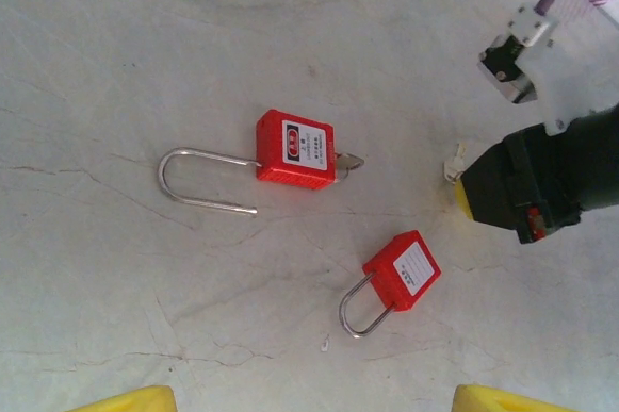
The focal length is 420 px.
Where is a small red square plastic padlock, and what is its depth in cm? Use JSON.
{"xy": [403, 270], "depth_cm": 27.8}
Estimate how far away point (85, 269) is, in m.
0.19
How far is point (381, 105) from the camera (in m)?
0.33
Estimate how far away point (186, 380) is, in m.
0.21
